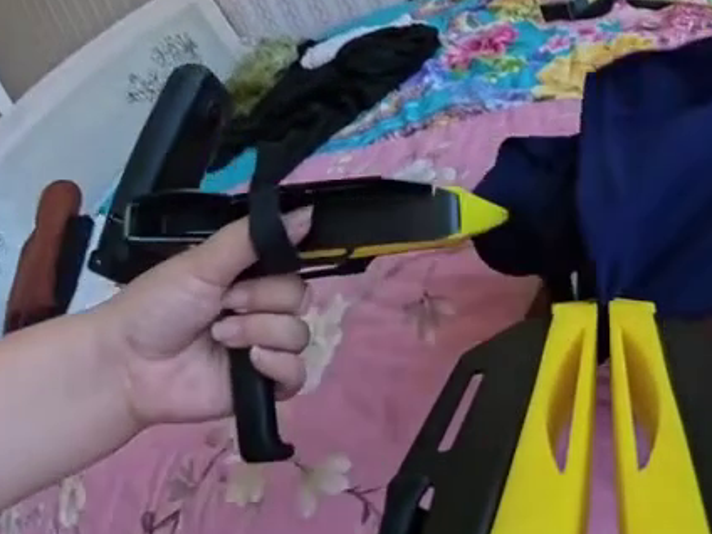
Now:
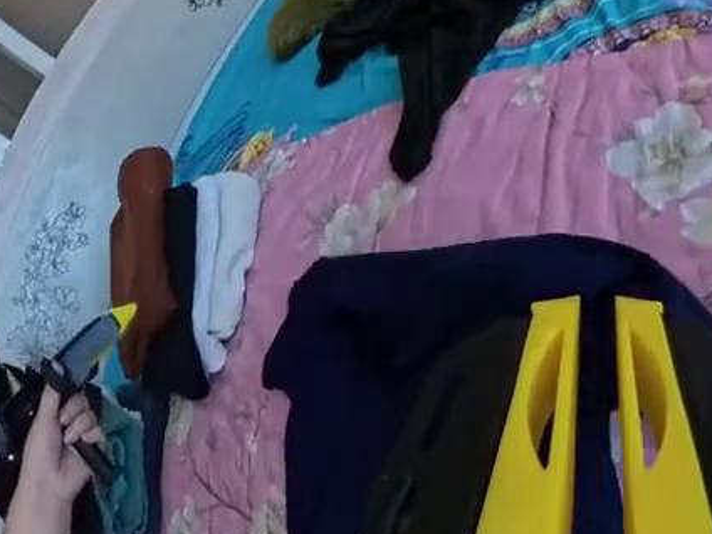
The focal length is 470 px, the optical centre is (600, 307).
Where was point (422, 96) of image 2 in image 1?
[268, 172]
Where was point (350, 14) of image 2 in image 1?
[244, 118]
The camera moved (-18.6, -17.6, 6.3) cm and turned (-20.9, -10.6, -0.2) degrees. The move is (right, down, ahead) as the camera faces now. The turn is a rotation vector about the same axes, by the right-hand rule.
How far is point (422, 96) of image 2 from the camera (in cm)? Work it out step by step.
Match in image 1: (268, 172)
Lens distortion: too large to triangulate
Depth: about 48.9 cm
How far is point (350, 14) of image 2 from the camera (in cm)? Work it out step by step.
Match in image 1: (244, 118)
Lens distortion: too large to triangulate
Depth: about 64.1 cm
